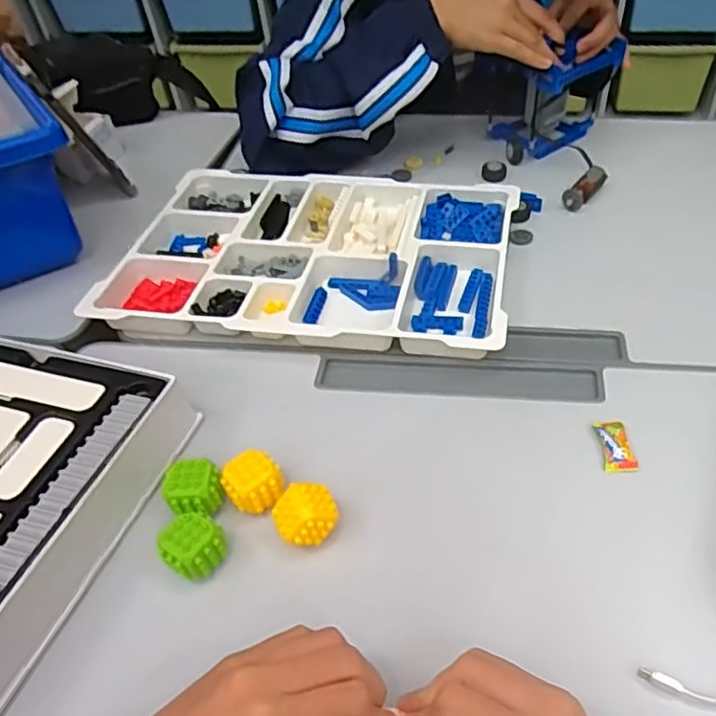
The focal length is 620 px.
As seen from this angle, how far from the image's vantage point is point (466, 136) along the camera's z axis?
83.4 cm

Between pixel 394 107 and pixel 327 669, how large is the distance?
0.594 metres

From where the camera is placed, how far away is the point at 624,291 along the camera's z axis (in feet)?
2.028

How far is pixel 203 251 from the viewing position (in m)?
0.693

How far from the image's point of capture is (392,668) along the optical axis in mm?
356

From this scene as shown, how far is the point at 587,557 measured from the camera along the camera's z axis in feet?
1.292

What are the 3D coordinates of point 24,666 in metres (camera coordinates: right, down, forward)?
(-0.198, 0.186, 0.377)

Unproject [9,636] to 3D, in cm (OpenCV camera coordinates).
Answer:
(-19.7, 16.0, 36.1)

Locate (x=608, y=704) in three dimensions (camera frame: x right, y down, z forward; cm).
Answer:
(14.3, 19.9, 32.1)

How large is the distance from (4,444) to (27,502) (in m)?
0.061

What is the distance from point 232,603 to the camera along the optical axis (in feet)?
1.299

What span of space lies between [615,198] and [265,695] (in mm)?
664

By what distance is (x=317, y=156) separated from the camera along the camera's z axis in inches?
30.18

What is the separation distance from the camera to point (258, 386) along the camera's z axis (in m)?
0.537

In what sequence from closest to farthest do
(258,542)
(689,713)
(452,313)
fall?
1. (689,713)
2. (258,542)
3. (452,313)

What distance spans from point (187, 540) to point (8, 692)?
129mm

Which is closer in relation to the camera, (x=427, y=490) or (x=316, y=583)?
(x=316, y=583)

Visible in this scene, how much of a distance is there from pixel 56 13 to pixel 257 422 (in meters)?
2.156

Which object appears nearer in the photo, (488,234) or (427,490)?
(427,490)

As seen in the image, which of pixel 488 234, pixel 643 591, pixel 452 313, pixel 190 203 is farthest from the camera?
pixel 190 203

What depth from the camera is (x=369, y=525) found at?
437mm

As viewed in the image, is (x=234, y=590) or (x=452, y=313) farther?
(x=452, y=313)

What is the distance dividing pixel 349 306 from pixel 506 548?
28.4cm
